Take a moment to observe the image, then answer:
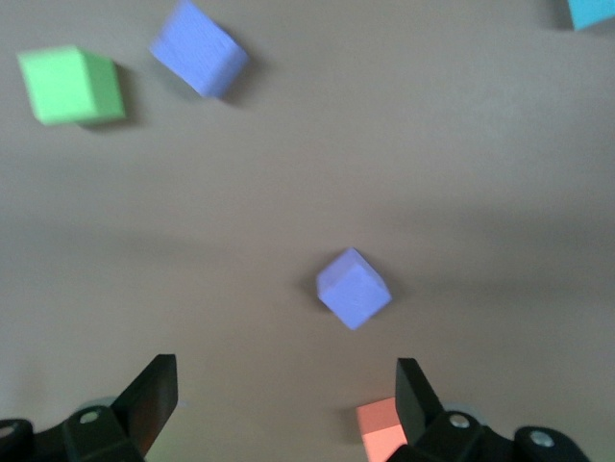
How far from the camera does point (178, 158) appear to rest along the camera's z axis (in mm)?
430

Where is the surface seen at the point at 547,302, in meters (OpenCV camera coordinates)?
(0.306, 0.087, 0.477)

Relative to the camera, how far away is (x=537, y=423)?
52.3cm

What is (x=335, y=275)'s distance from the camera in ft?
1.370

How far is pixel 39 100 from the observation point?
357 mm

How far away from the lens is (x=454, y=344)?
49.1 centimetres

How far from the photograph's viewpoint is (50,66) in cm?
34.9

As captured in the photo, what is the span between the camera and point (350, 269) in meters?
0.402

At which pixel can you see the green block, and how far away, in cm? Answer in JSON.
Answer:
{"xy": [72, 86], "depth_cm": 35.3}

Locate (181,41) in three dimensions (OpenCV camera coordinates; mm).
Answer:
(-119, -178, 341)

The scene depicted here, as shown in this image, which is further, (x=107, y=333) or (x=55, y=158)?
(x=107, y=333)

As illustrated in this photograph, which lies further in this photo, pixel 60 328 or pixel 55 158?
pixel 60 328

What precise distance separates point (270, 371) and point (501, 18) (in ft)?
1.635

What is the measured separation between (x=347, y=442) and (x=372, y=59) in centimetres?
50.4

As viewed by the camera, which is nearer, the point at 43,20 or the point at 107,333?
the point at 43,20

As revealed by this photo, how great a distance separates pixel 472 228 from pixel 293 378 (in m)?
0.304

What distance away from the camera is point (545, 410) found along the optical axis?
51.8 centimetres

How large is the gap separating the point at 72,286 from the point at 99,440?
453 mm
